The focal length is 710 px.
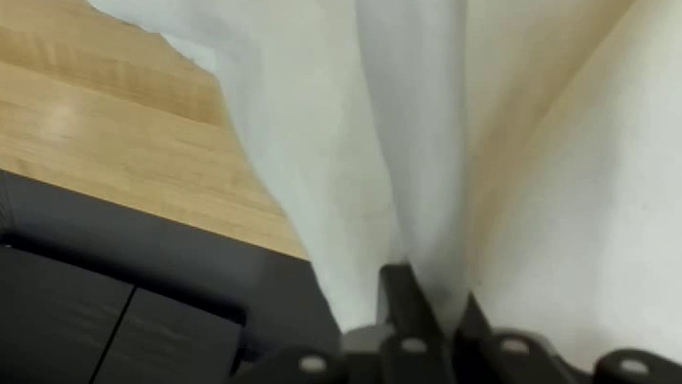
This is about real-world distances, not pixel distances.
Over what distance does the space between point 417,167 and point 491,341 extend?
4.7 cm

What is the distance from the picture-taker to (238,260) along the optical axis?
2114 millimetres

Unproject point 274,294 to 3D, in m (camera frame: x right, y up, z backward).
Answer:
(-0.211, -0.324, -2.210)

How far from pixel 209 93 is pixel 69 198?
6.115 feet

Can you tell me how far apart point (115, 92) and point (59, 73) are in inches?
1.24

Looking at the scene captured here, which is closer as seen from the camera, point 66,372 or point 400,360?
point 400,360

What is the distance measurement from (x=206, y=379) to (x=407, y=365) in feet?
6.94

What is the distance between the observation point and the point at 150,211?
0.44 metres

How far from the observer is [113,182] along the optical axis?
1.412 feet

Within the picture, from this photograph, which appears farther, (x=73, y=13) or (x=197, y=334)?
(x=197, y=334)

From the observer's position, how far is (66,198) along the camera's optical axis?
206.9 cm

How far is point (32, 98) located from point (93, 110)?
0.04 m

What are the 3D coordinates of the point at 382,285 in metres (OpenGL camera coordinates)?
(0.009, -0.021, -0.157)

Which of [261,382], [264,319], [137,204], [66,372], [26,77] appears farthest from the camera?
[264,319]

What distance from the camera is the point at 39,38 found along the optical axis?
14.05 inches

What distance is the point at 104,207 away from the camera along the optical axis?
2061 mm

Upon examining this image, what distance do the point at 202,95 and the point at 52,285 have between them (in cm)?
203.8

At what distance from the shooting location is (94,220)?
2120 millimetres

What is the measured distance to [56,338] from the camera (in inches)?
81.94

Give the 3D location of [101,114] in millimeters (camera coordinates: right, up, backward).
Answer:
(-133, 43, -388)

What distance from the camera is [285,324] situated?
2.34 metres

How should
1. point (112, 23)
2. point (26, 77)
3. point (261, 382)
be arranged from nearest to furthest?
point (261, 382)
point (112, 23)
point (26, 77)

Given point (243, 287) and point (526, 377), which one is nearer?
point (526, 377)
